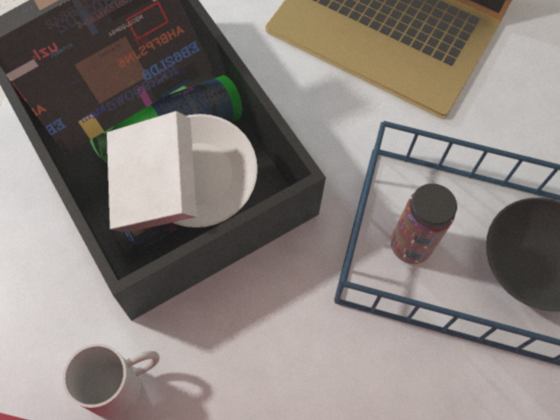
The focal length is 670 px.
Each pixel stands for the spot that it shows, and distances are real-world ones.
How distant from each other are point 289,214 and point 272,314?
0.451 ft

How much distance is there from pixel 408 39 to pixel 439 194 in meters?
0.36

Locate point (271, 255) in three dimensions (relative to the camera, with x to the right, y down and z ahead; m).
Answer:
(-0.012, 0.063, 0.934)

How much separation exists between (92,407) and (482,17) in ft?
2.76

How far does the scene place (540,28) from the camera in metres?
1.11

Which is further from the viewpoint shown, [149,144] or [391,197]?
[391,197]

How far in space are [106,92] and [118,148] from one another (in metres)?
0.07

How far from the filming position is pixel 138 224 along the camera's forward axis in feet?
2.68

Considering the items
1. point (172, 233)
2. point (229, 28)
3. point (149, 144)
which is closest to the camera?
point (149, 144)

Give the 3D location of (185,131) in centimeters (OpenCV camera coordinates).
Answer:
(-11.7, -9.7, 82.2)

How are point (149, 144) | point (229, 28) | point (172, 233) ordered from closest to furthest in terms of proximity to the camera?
point (149, 144), point (172, 233), point (229, 28)

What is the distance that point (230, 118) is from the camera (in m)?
0.96

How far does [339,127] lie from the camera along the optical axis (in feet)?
3.35

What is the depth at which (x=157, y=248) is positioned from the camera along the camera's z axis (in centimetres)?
93.1

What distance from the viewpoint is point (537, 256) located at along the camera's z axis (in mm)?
937

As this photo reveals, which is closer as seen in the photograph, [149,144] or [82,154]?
[149,144]

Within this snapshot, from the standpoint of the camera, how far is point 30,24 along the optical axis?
76.0 cm

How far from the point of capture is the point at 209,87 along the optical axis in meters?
0.94

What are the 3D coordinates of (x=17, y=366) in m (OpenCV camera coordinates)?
(-0.341, 0.203, 0.864)

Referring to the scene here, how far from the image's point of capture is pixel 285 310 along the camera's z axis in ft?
2.96

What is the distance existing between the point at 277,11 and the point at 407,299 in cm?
53.8

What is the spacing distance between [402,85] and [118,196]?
1.574 feet
